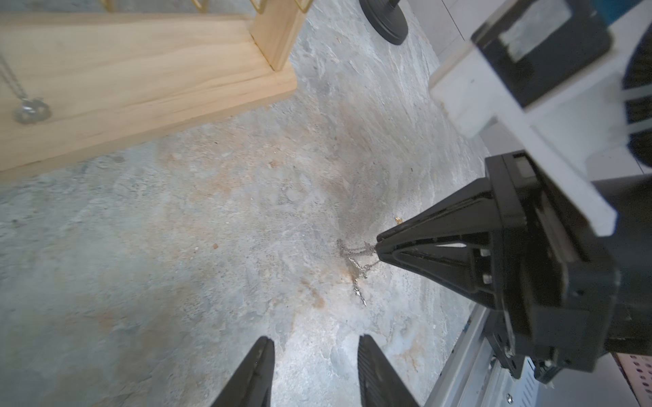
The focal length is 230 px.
Seen from the wrist camera, the jewelry display stand at column 141, row 77 sits off the gripper axis vertically, at 96 mm up.
The TCP must translate sideways to align with the jewelry display stand at column 141, row 77, by 123 mm left.
In the gripper's forward direction, the gap from the tips to the jewelry display stand at column 141, row 77 measures 121 mm.
